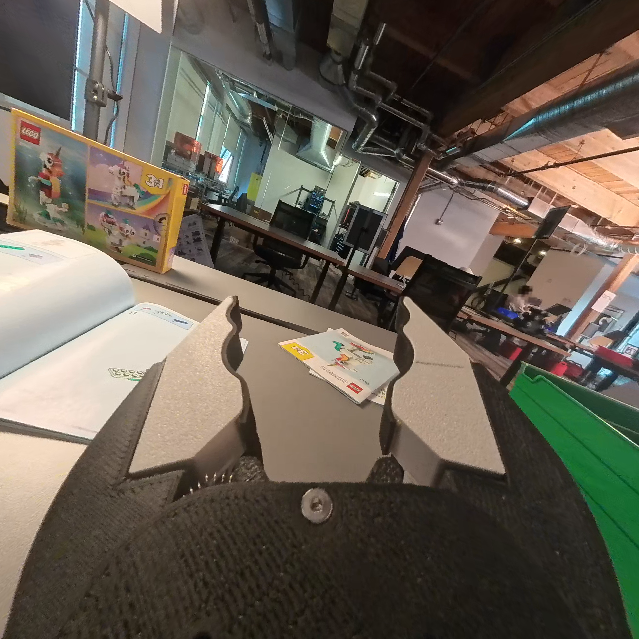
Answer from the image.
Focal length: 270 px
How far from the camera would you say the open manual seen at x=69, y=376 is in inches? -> 7.1 inches.
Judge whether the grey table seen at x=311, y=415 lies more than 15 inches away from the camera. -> Nope.
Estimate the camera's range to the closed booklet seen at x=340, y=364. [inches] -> Estimated at 13.9 inches.
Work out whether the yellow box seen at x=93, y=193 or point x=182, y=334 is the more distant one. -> I think the yellow box seen at x=93, y=193.
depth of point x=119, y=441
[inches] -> 2.6 inches or so.
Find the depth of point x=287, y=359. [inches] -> That's 12.5 inches.
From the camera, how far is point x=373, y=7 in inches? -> 110.6 inches.
